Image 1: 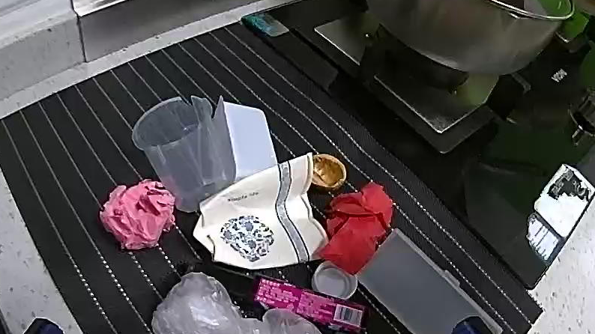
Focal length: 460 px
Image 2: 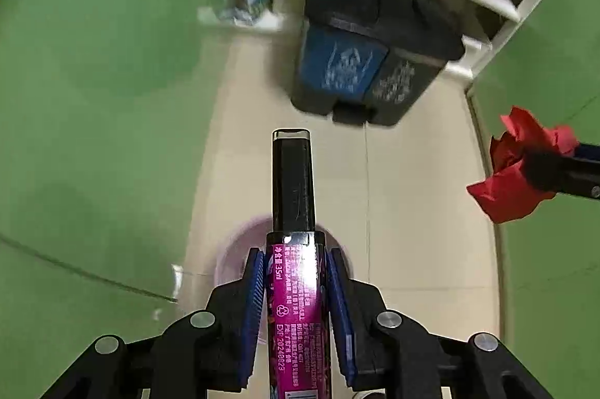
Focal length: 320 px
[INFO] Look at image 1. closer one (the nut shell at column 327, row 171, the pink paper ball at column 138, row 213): the pink paper ball
